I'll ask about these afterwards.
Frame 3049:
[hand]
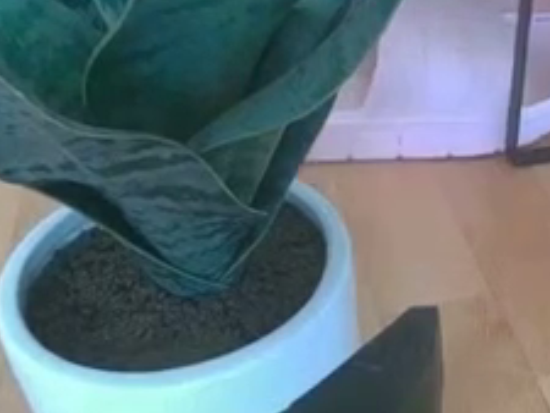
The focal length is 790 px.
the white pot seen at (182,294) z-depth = 234 mm
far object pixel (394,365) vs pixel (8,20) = Pixel (8,20)
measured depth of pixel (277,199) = 214 mm
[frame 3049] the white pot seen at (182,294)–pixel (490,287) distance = 140 mm
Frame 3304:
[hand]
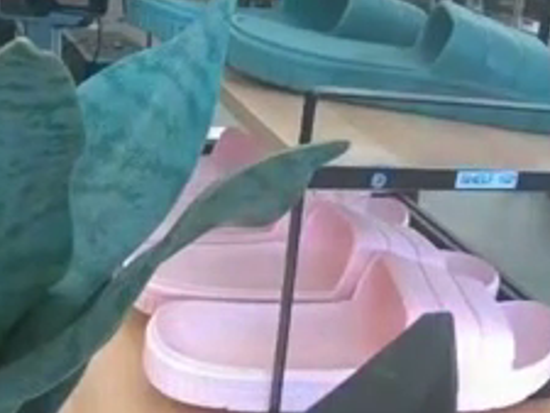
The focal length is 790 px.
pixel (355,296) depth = 516 mm
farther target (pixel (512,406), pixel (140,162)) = Pixel (512,406)
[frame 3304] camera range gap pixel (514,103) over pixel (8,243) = 284 mm
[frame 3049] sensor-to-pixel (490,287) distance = 317 mm
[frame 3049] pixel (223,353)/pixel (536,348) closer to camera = Pixel (223,353)
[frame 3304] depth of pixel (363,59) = 500 mm
